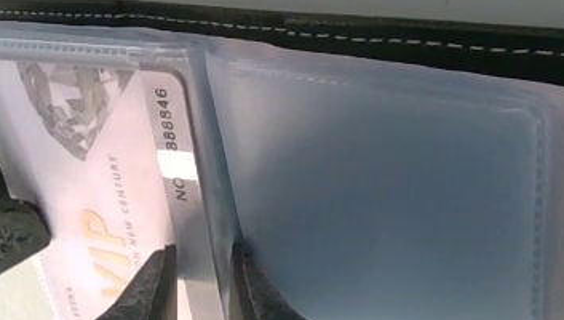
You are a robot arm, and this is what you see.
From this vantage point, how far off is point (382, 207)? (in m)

roughly 0.119 meters

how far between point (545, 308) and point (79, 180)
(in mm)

roughly 99 millimeters

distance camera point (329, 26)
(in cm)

roughly 11.6 centimeters

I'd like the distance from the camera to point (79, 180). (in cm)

roughly 15.4 centimeters

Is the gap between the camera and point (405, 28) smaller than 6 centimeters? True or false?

false

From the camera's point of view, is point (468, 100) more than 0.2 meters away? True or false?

false

